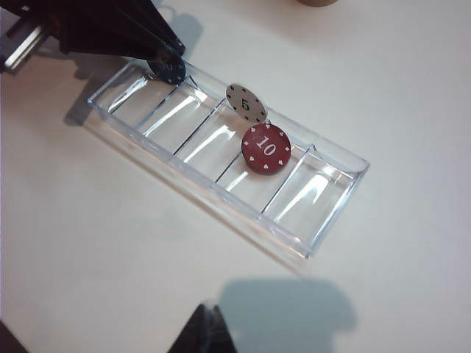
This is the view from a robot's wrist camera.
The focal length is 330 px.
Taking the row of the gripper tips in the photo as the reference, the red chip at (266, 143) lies above it.
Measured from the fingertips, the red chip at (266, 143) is 17.0 centimeters away.
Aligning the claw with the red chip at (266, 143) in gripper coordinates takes 2.5 centimeters to the right and 2.9 centimeters down.
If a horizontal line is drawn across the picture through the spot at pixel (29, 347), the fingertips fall above it.
